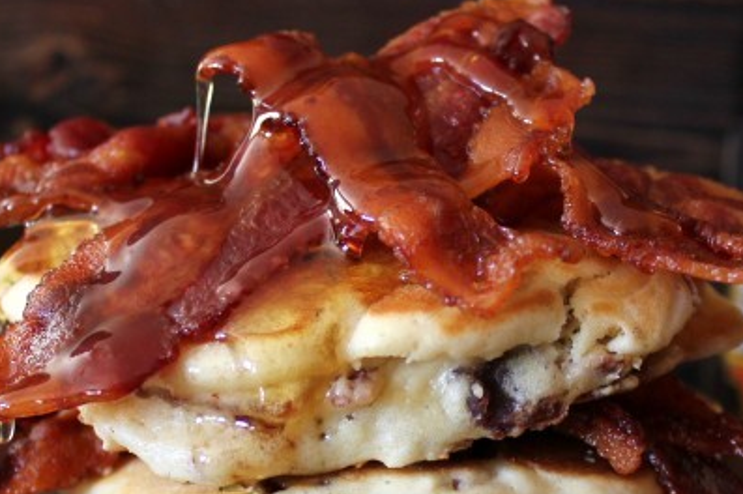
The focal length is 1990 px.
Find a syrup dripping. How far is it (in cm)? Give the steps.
Position in the image: (203, 118)
Edges: (197, 174), (206, 79)
Size in pixels = √((206 − 197)² + (174 − 79)²) = 95 px
Physical size ≈ 1.7 cm
Distance = focal length × physical size ÷ size in pixels = 1990 × 1.7 ÷ 95 = 35.6 cm
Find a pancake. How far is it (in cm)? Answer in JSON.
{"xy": [393, 363], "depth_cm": 30.2}
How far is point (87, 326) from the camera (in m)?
0.29
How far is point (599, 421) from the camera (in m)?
0.33
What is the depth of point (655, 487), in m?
0.33
